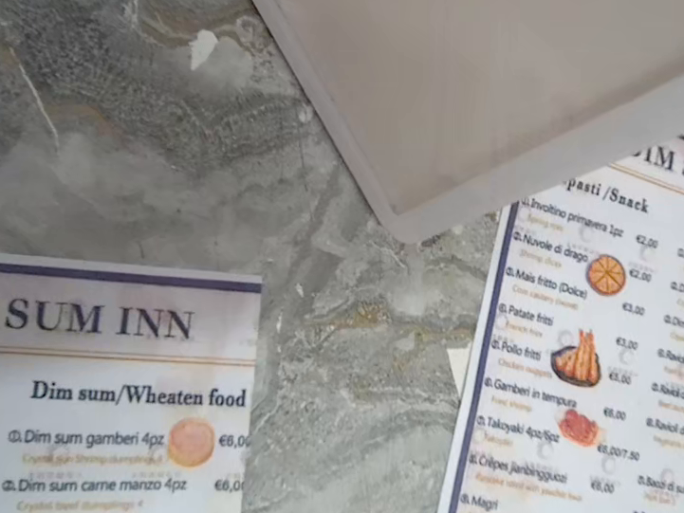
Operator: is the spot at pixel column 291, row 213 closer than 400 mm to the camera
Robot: Yep.
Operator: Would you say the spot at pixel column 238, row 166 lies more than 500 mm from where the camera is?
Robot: Nope.
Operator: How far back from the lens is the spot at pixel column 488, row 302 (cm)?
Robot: 22.2 cm.
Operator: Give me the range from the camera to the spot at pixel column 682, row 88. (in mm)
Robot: 108 mm.
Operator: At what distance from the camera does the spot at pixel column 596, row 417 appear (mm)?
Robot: 229 mm.
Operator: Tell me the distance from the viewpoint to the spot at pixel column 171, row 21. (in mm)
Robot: 204 mm.
